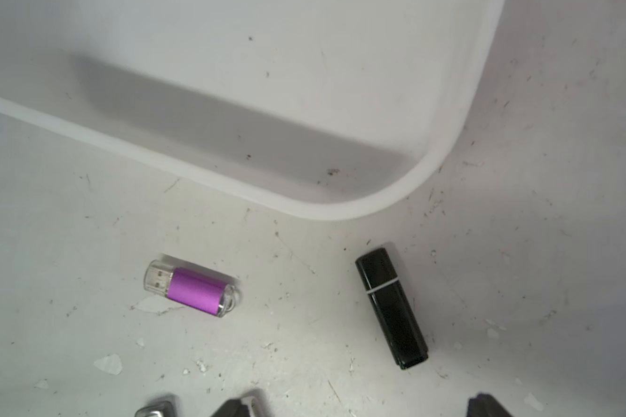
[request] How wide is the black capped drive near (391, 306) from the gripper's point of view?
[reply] 1.8 centimetres
